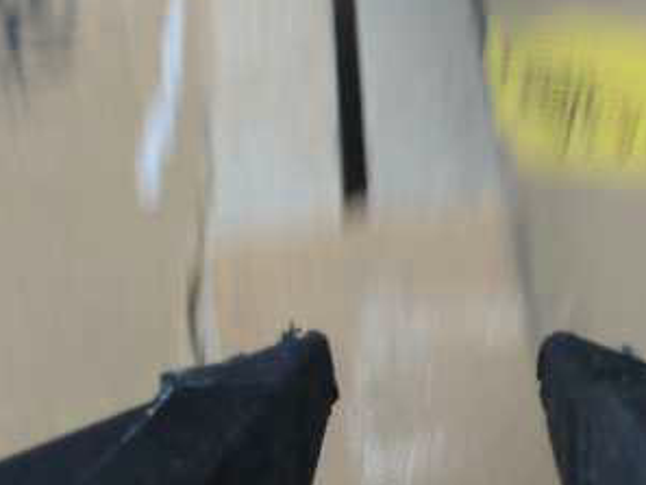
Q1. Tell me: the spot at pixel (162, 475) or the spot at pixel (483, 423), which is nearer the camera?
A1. spot at pixel (162, 475)

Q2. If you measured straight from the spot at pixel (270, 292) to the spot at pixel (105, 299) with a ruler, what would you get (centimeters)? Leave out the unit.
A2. 2.7

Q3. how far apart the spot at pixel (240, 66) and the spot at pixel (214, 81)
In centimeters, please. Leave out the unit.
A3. 0.6

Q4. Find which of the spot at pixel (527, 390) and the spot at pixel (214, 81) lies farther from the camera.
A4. spot at pixel (214, 81)

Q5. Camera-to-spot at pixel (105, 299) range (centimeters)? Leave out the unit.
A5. 23.1

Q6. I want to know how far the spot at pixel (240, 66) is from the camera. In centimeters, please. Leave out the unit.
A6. 25.9

